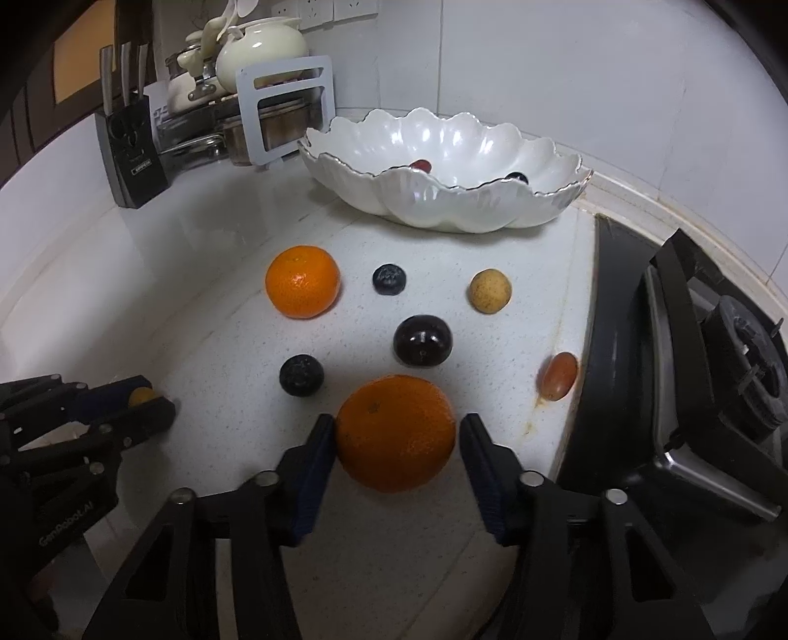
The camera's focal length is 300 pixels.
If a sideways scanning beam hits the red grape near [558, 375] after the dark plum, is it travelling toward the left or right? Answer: right
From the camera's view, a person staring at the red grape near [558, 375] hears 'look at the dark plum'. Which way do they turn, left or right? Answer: left
